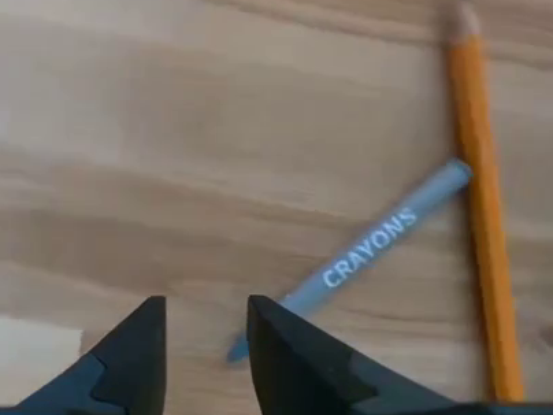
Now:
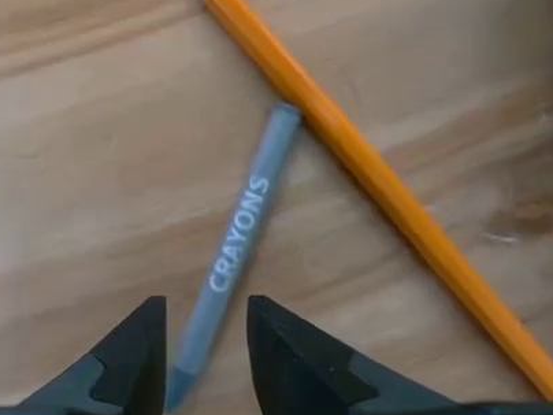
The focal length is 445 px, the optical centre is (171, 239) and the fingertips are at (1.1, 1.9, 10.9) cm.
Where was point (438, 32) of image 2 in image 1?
out of view
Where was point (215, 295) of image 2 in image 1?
[325, 287]
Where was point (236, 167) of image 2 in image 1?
[390, 192]
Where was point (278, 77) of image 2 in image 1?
[470, 137]
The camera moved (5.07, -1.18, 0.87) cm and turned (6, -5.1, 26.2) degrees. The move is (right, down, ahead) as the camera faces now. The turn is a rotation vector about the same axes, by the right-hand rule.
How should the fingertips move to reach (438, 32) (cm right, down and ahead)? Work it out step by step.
In image 1: out of view, so can't triangulate
Depth by eye ≈ 11.8 cm
Right of the camera ≈ 7.2 cm
Down from the camera ≈ -5.6 cm
From the fingertips = (right, down, depth) − fingertips = (7.2, -5.6, 11.8) − (1.1, 1.9, 10.9) = (6.1, -7.5, 0.9) cm
Between the fingers? no
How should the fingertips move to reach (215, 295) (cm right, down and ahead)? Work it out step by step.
In image 1: (325, 287)
Lens distortion: small
With the camera's turn undone = (325, 287) rotated by (-6, 5.1, -26.2) degrees = (388, 250)
Shift in x = 388 − 215 = 173 px
Pixels from centre = 388 − 171 = 217 px
Depth = (focal length × move right − pixels from centre × move ahead) / shift = (445 × 5.07 − 217 × 0.87) / 173 = (2256.15 − 188.79) / 173 = 2067.36 / 173 = 12.0 cm
Right of the camera = (x − centre x) × depth / focal length = (215 − 171) × 12.0 / 445 = 1.2 cm
Down from the camera = (y − centre y) × depth / focal length = (295 − 239) × 12.0 / 445 = 1.5 cm
From the fingertips = (right, down, depth) − fingertips = (1.2, 1.5, 12.0) − (1.1, 1.9, 10.9) = (0.1, -0.4, 1.1) cm
Between the fingers? maybe
